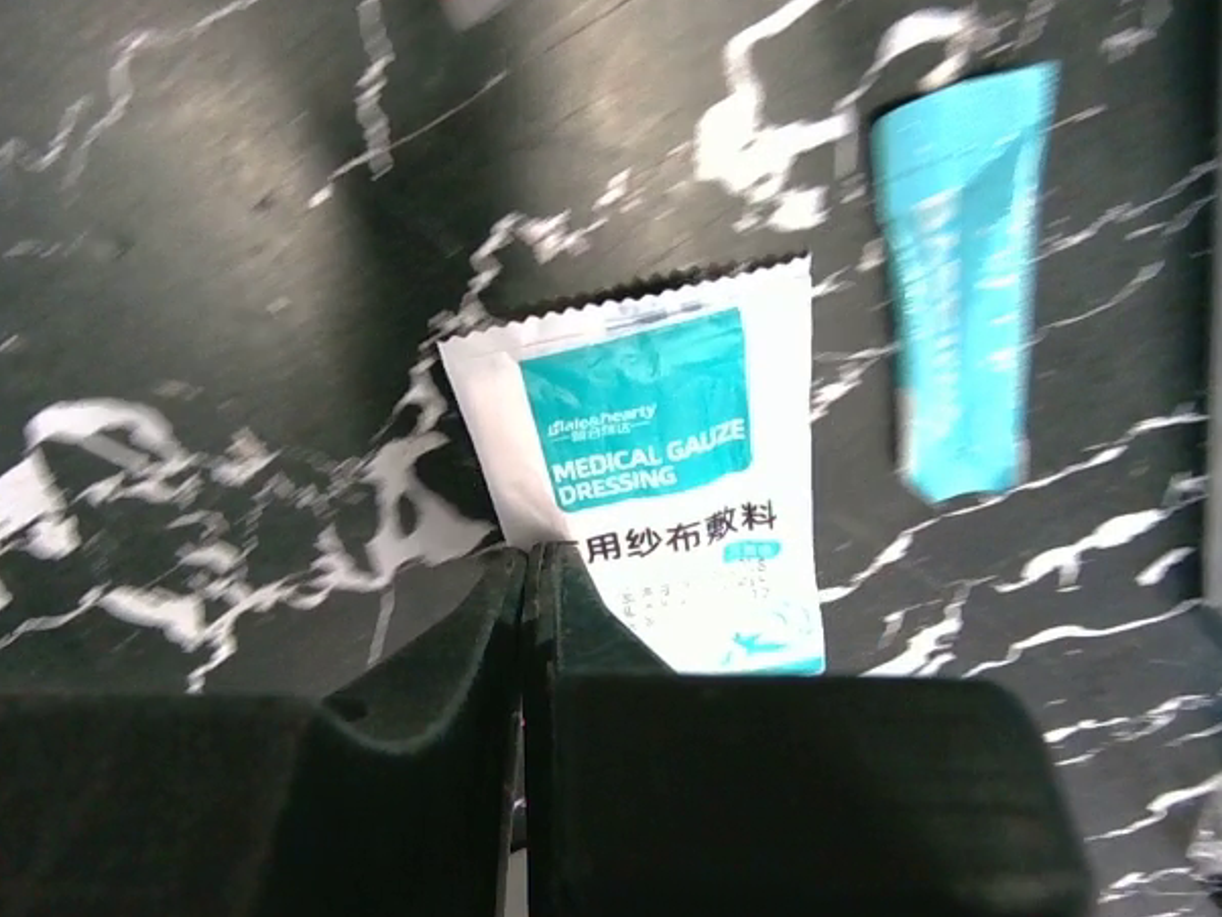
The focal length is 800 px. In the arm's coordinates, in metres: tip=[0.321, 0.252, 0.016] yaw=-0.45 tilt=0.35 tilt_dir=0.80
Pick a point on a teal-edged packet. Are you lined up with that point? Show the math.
Teal-edged packet: at (962, 151)
Going straight down, the gripper lands at: (528, 550)
Offset right in the image ≈ 0.065 m
Offset up in the image ≈ 0.072 m
Image right, in the arm's axes = (cos(yaw), sin(yaw)) = (cos(-0.45), sin(-0.45)) = (0.900, -0.435)
Image up, in the arm's axes = (-sin(yaw), cos(yaw)) = (0.435, 0.900)
Move = offset right * image right + offset up * image up = 0.065 * (0.900, -0.435) + 0.072 * (0.435, 0.900) = (0.090, 0.037) m
Target = tip + move = (0.321, 0.252) + (0.090, 0.037) = (0.411, 0.289) m
Length of the move = sqrt(0.090^2 + 0.037^2) = 0.097 m
Lined up (within 0.02 m)? 0.097 >= 0.02, so no
